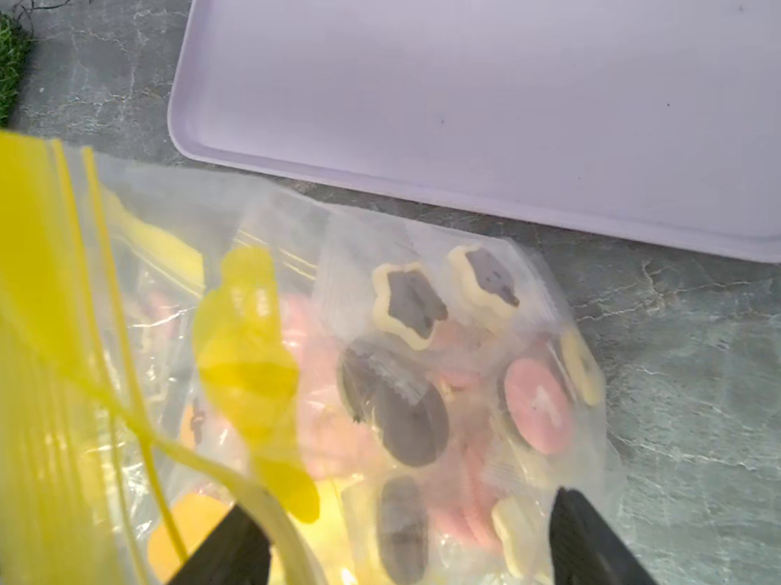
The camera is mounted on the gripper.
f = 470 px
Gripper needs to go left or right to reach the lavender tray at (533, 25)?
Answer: right
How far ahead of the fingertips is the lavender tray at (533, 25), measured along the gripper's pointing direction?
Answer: 213mm
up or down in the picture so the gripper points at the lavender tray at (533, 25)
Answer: up
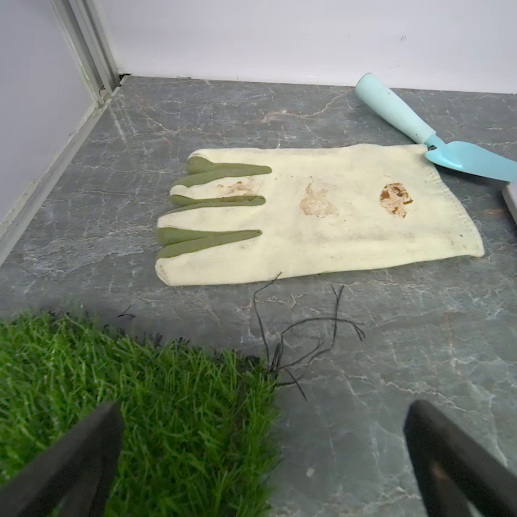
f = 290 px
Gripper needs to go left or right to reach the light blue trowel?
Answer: right
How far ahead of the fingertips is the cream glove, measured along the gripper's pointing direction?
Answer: 176mm
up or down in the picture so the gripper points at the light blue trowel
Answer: up
